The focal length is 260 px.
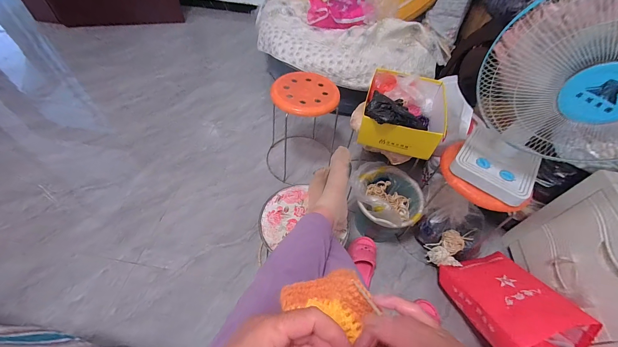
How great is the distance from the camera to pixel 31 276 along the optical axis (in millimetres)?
1018

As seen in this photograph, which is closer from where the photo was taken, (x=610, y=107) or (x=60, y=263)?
(x=610, y=107)

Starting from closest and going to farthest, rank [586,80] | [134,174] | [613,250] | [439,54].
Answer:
1. [586,80]
2. [613,250]
3. [134,174]
4. [439,54]

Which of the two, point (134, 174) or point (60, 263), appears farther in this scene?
point (134, 174)

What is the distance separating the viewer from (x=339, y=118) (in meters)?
1.603

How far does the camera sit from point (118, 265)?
3.326 ft

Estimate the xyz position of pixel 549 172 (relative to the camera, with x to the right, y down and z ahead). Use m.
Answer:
(0.928, -0.002, 1.017)

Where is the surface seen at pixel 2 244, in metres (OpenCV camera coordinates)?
(-1.259, 0.293, 1.082)

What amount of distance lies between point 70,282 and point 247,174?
0.801 meters

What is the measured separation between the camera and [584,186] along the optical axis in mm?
891

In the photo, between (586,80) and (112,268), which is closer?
(586,80)

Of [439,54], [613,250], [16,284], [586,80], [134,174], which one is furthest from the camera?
[439,54]

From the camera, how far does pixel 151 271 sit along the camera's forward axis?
1.016m

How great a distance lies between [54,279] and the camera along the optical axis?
101.2 centimetres

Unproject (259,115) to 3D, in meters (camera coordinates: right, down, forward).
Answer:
(-0.313, -0.366, 1.653)

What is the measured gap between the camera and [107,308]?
0.938 metres

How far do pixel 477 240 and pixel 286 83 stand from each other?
996 millimetres

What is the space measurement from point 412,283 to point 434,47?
1.358 metres

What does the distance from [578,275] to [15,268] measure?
2.007 meters

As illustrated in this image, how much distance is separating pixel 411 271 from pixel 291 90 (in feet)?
2.927

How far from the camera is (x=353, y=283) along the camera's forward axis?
0.926ft

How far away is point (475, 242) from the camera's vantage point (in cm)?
103.8

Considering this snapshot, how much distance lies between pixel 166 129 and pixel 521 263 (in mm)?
1859
